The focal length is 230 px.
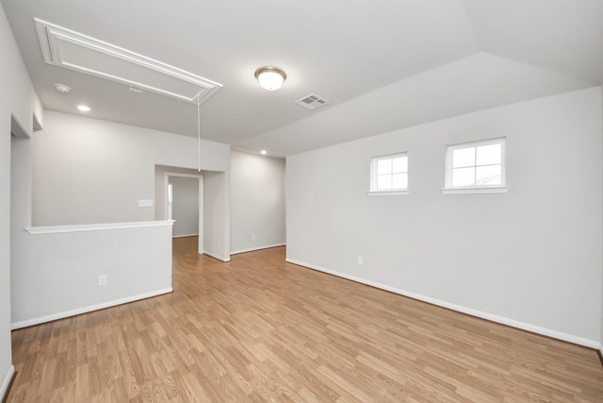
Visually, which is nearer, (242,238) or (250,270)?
(250,270)

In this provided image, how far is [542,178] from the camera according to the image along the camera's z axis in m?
2.39

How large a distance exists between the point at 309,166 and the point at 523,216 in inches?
136

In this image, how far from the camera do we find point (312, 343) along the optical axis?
7.41ft

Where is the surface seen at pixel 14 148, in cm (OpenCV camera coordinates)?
(-316, -58, 252)

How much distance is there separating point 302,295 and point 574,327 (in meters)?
2.91

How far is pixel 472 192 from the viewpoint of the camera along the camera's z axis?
279cm

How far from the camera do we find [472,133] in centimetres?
281

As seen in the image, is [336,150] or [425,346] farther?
[336,150]

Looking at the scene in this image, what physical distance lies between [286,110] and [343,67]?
1233 millimetres

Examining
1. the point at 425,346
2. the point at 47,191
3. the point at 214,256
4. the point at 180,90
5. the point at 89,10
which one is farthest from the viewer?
the point at 214,256

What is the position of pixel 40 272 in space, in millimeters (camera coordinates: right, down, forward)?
(-2957, 799, 2590)

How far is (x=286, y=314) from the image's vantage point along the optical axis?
9.29 feet

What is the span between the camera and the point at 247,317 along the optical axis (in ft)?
9.02

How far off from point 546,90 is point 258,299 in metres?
4.06

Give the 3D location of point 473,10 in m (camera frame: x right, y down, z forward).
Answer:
(1.12, -1.24, 1.49)

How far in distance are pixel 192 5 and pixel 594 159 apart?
144 inches

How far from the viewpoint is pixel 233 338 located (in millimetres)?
2322

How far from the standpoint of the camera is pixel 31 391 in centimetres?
164

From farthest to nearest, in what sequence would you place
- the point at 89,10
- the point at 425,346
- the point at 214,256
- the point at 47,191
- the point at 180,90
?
the point at 214,256 → the point at 47,191 → the point at 180,90 → the point at 425,346 → the point at 89,10

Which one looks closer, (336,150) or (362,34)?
(362,34)

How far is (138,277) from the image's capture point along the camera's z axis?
3.22 m

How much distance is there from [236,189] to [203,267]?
2.14m
